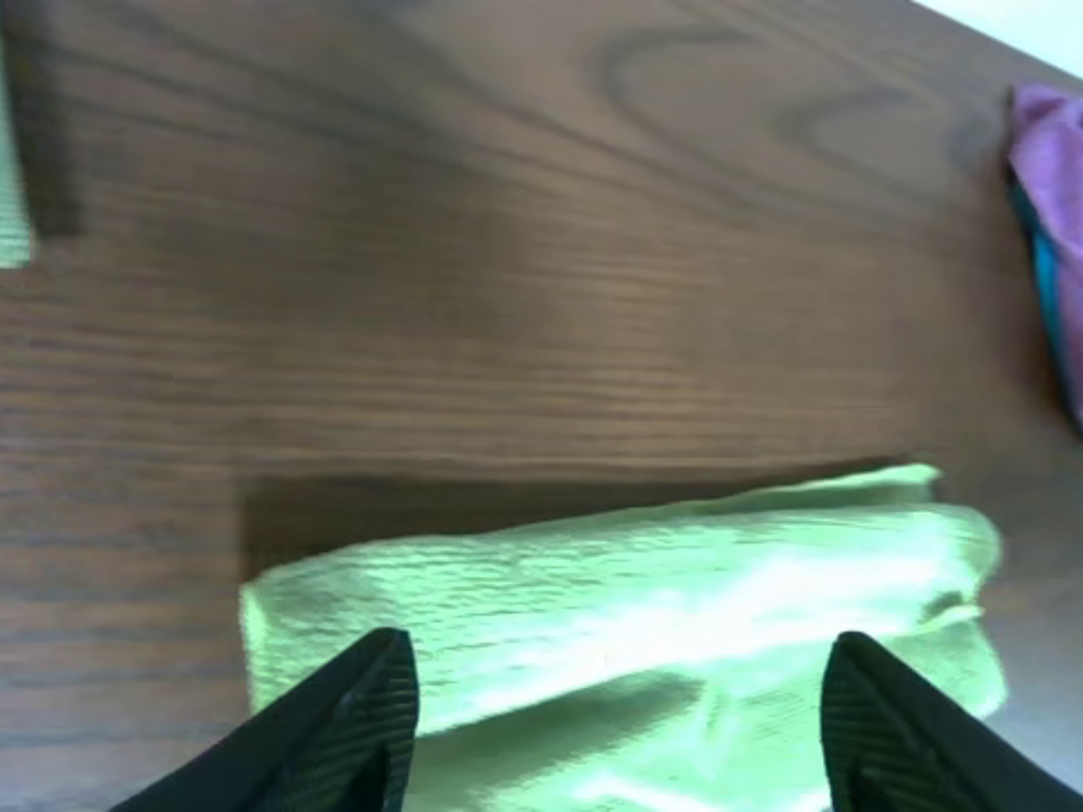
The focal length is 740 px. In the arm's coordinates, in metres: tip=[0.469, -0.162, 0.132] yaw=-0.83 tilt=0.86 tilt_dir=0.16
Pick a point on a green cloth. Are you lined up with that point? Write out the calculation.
Green cloth: pixel (623, 630)
Going straight down, the gripper lands at: (346, 614)
Error right in the picture: about 0.069 m
Error up in the picture: about -0.003 m
Picture right, in the arm's axes = (cos(yaw), sin(yaw)) = (cos(-0.83), sin(-0.83)) = (0.675, -0.738)
Picture up, in the arm's axes = (-sin(yaw), cos(yaw)) = (0.738, 0.675)
Move = error right * picture right + error up * picture up = 0.069 * (0.675, -0.738) + (-0.003) * (0.738, 0.675) = (0.044, -0.053) m
New position = tip + move = (0.469, -0.162) + (0.044, -0.053) = (0.513, -0.215) m
Length of the move = sqrt(0.044^2 + (-0.053)^2) = 0.069 m
Lined up (within 0.02 m)? 0.069 >= 0.02, so no
